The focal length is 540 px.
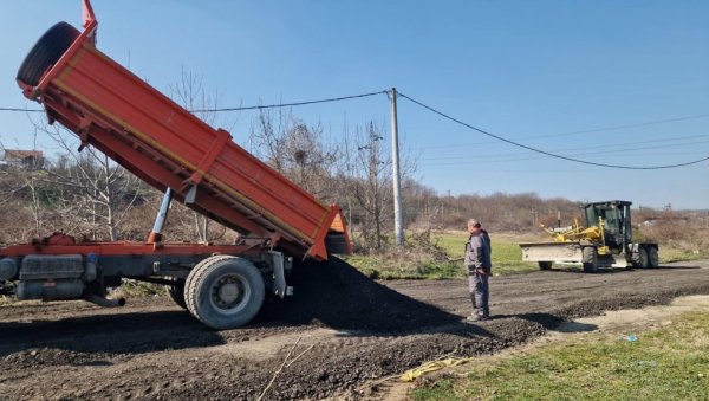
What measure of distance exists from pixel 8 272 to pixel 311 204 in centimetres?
361

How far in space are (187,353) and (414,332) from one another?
2.89 metres

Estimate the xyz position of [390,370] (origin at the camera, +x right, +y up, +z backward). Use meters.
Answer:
(0.37, -1.76, -5.59)

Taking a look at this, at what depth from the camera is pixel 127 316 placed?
25.2 feet

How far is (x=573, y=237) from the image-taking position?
20047mm

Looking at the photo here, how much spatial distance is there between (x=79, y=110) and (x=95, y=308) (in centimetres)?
346

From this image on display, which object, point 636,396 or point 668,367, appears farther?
point 668,367

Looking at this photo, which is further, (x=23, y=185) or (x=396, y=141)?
(x=396, y=141)

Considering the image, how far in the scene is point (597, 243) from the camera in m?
19.9

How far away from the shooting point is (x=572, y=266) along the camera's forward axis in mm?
20875

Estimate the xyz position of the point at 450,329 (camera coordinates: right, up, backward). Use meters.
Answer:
(1.31, -1.75, -7.34)

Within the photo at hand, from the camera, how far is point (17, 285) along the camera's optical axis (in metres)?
6.06

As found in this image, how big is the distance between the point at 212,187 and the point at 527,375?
170 inches

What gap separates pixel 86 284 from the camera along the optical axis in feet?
21.6

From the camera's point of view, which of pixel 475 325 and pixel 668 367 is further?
pixel 475 325

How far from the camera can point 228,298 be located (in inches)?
275

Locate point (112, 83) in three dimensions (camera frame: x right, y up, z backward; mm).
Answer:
(-2857, 1383, -6402)

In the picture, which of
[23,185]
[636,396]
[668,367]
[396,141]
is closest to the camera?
[636,396]

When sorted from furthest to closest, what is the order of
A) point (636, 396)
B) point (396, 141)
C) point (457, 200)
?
point (457, 200), point (396, 141), point (636, 396)

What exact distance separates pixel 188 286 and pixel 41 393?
8.11 ft

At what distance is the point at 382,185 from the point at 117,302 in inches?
624

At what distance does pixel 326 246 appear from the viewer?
8086 mm

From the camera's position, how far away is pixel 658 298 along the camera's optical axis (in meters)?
11.3
